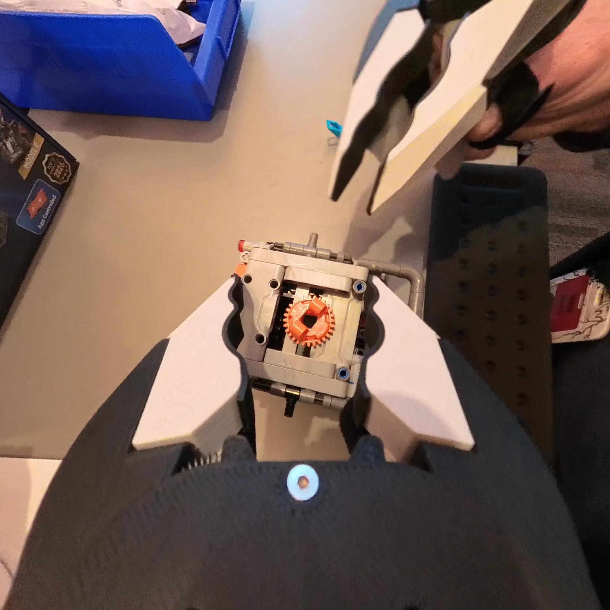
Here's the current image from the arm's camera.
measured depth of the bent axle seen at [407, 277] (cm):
15
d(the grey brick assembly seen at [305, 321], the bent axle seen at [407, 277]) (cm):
7
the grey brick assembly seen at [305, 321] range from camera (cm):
15
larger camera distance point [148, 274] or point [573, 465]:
point [148, 274]
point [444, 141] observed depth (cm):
12
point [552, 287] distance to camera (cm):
23
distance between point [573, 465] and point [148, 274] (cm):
39
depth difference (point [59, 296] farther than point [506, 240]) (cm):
4
